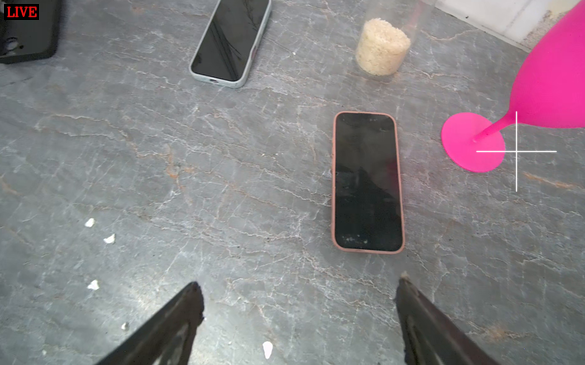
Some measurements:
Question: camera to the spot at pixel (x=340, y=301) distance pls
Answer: Its depth is about 8.4 inches.

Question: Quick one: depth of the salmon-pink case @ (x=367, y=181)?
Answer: The depth is 9.2 inches.

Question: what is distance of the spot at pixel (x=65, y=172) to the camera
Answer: Close to 9.8 inches.

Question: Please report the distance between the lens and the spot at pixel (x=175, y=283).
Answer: It's 8.6 inches away.

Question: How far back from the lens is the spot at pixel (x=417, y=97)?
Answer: Depth: 10.7 inches.

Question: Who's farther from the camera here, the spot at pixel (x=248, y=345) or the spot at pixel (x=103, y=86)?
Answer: The spot at pixel (x=103, y=86) is deeper.

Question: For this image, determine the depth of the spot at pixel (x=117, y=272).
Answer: The depth is 8.7 inches.

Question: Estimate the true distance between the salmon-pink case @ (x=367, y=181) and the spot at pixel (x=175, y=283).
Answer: Around 8.6 inches, point to point.

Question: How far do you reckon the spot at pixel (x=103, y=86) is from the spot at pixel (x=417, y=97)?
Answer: About 16.0 inches, straight-line.

